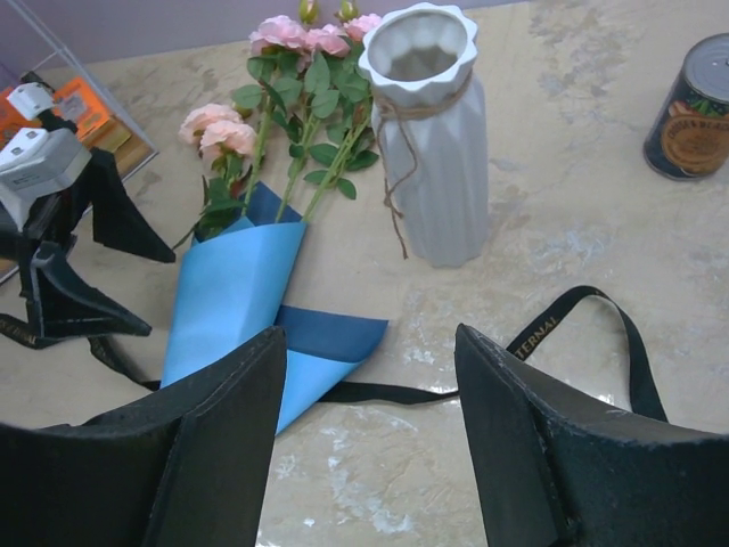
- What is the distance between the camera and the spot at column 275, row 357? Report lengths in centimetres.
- 13 cm
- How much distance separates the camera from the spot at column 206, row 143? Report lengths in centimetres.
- 54 cm
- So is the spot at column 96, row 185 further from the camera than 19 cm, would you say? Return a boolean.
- True
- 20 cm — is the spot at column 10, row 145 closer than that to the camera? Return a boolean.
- False
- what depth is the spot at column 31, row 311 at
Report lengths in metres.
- 0.34 m
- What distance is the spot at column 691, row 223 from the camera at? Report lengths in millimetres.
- 422 mm
